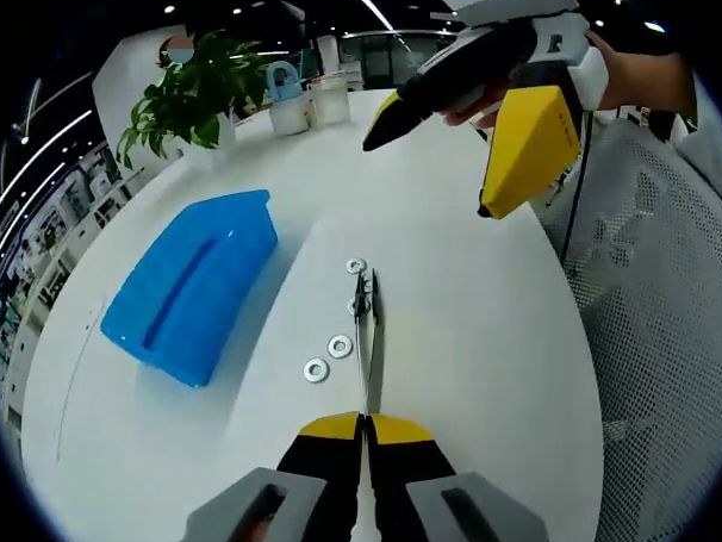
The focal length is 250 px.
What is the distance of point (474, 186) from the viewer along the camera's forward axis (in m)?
0.268

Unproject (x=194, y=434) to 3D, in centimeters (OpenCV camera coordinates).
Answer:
(-11.6, 11.0, 11.7)

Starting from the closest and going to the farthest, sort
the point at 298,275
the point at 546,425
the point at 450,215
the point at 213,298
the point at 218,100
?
the point at 546,425, the point at 213,298, the point at 298,275, the point at 450,215, the point at 218,100

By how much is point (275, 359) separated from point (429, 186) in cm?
24.2

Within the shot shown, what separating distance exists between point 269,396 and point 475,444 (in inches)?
4.95

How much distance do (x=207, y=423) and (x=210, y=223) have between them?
0.205 meters

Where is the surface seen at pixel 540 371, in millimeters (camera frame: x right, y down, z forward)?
(114, 61, 119)

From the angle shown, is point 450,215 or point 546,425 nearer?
point 546,425

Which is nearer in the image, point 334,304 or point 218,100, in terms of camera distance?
point 334,304

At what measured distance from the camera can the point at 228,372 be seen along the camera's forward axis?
149mm

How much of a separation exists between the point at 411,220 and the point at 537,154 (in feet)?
0.603

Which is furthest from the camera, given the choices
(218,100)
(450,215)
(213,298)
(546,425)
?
(218,100)

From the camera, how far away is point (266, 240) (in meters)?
0.215

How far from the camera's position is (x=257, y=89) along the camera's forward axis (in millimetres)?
431

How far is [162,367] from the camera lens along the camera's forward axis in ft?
0.348

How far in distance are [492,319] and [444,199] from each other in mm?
149

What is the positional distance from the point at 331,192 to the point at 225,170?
32.2 centimetres

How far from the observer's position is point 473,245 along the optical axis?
0.657 feet

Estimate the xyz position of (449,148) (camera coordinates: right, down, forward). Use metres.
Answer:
(0.144, -0.203, 0.358)

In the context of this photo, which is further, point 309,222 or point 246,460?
point 309,222

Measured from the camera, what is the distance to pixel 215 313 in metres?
0.154

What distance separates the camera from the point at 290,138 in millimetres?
511

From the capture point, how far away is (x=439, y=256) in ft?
0.645
